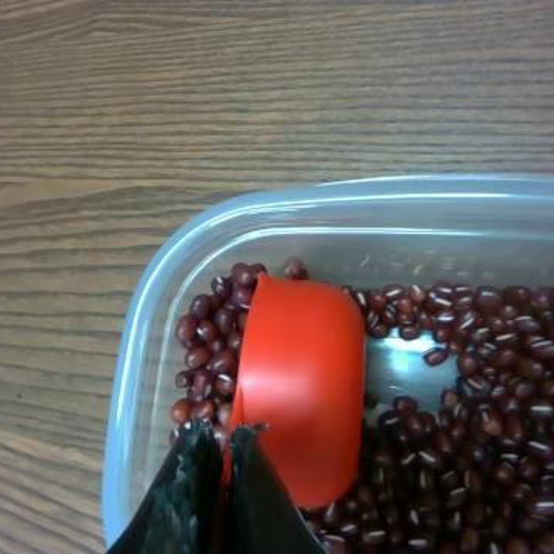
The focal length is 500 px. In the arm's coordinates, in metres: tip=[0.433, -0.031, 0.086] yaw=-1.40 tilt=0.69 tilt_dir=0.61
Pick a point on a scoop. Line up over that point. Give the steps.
Scoop: pixel (308, 400)
Where the gripper would land: (317, 415)
Offset right in the picture ≈ 0.009 m
Offset up in the picture ≈ 0.009 m
Picture right, in the arm's axes = (cos(yaw), sin(yaw)) = (cos(-1.40), sin(-1.40)) = (0.170, -0.985)
Picture up, in the arm's axes = (-sin(yaw), cos(yaw)) = (0.985, 0.170)
Move = offset right × picture right + offset up × picture up = 0.009 × (0.170, -0.985) + 0.009 × (0.985, 0.170) = (0.010, -0.007) m
Goal = tip + move = (0.433, -0.031) + (0.010, -0.007) = (0.443, -0.038) m
Length of the move = √(0.010² + (-0.007)²) = 0.012 m
Lined up already (within 0.02 m)? 0.012 < 0.02, so yes
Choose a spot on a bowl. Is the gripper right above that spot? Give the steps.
Bowl: pixel (479, 230)
Where the gripper would land: (317, 415)
Offset right in the picture ≈ 0.049 m
Offset up in the picture ≈ 0.046 m
Picture right, in the arm's axes = (cos(yaw), sin(yaw)) = (cos(-1.40), sin(-1.40)) = (0.170, -0.985)
Picture up, in the arm's axes = (-sin(yaw), cos(yaw)) = (0.985, 0.170)
Move = offset right × picture right + offset up × picture up = 0.049 × (0.170, -0.985) + 0.046 × (0.985, 0.170) = (0.054, -0.040) m
Goal = tip + move = (0.433, -0.031) + (0.054, -0.040) = (0.487, -0.071) m
Length of the move = √(0.054² + (-0.040)²) = 0.067 m
Lined up (within 0.02 m)? 0.067 ≥ 0.02, so no
